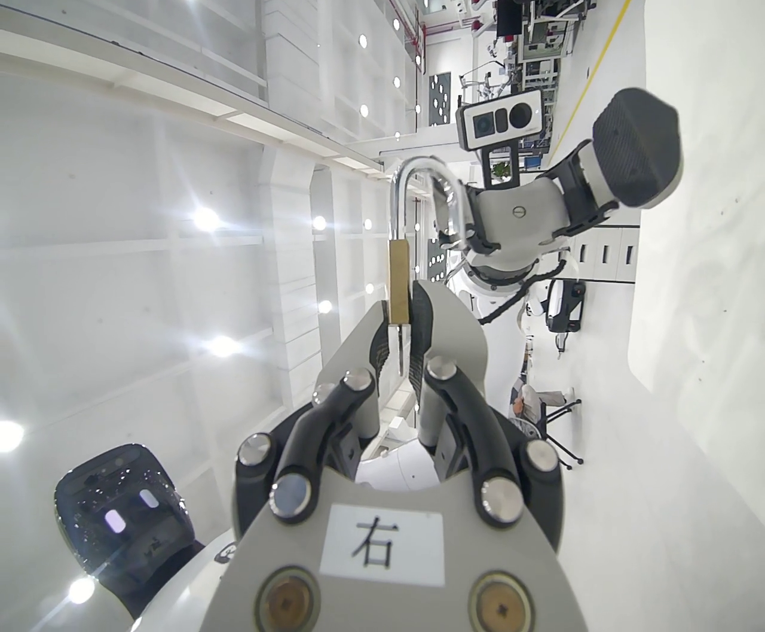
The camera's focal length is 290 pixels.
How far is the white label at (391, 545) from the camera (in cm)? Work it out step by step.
True size ≈ 2.2 cm
Edge pixels: (325, 540), (443, 550)
Apparent size = √((443 - 325)² + (550 - 540)²) = 118 px
Distance from the camera = focal length · true size / apparent size = 290 · 2.2 / 118 = 5.4 cm
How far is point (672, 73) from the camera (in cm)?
33.7
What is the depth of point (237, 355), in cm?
351.0
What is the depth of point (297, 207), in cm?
392.4
